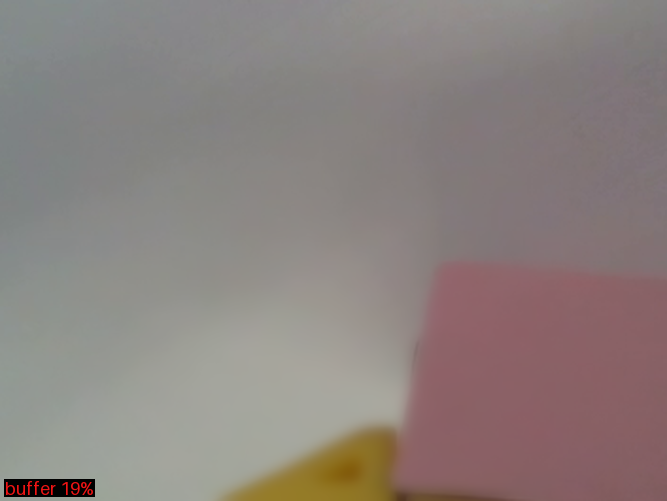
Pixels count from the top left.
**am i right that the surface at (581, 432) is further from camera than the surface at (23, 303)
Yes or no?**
no

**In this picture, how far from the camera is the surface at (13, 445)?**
Approximately 0.239 m.

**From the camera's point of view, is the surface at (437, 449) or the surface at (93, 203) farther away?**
That's the surface at (93, 203).

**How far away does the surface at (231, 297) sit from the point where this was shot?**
It's roughly 0.218 m from the lens.

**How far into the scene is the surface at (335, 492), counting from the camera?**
Depth: 0.077 m.

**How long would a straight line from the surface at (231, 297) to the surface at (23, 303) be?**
0.066 m

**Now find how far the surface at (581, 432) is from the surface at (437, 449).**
My estimate is 0.015 m.

